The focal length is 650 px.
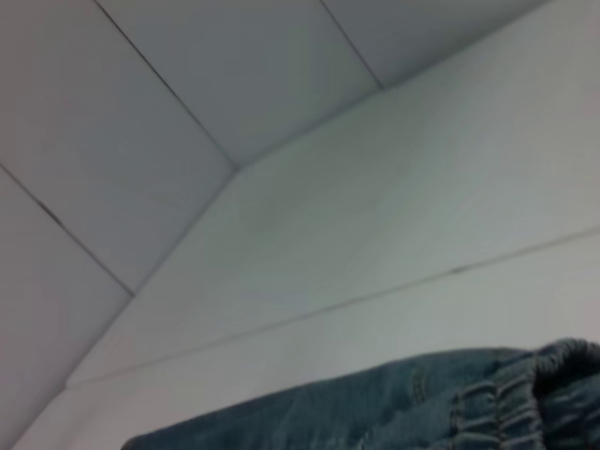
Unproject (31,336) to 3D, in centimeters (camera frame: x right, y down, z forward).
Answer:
(-40.0, 16.7, 99.1)

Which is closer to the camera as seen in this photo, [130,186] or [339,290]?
[339,290]

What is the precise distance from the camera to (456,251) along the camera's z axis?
1.772 ft

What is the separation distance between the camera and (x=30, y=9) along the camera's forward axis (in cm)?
111.3

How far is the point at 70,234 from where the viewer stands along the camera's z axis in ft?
3.512

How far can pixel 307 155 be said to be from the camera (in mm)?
1119

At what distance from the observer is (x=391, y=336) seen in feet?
1.660

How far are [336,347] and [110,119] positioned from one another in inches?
30.74

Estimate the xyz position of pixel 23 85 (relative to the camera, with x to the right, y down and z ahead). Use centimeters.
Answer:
(-44.9, -22.7, 107.3)

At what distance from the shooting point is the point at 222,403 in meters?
0.606

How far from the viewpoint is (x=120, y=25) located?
1.239 meters

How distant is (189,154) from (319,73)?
1.025ft

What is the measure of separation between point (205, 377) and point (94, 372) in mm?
329

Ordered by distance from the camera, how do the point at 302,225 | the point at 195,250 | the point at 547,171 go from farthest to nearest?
1. the point at 195,250
2. the point at 302,225
3. the point at 547,171

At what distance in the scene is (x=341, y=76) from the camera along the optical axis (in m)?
1.129

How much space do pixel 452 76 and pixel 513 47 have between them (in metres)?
0.100

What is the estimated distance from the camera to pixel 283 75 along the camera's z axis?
117.5 centimetres

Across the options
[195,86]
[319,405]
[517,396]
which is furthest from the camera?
[195,86]

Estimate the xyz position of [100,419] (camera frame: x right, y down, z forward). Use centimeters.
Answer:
(-23.4, 22.9, 78.0)

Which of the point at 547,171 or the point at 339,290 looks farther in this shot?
the point at 339,290

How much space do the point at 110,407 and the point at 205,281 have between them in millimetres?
214

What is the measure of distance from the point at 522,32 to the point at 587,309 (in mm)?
600

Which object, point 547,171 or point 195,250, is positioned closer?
point 547,171
